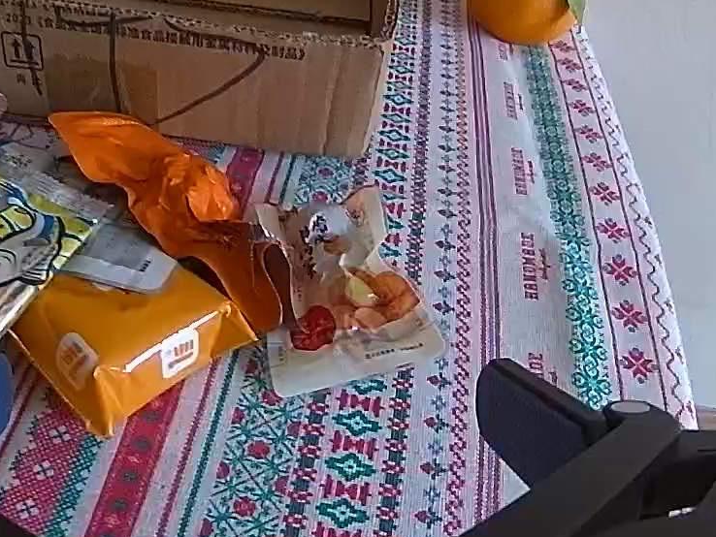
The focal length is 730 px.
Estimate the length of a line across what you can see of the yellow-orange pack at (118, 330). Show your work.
True span ≈ 6.2 cm
Edge pixels: (47, 378), (198, 278)
Span in the image = √((198 − 47)² + (378 − 278)²) = 181 px
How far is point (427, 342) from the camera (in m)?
0.248
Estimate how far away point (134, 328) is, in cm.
22.8
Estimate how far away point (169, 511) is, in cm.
21.1
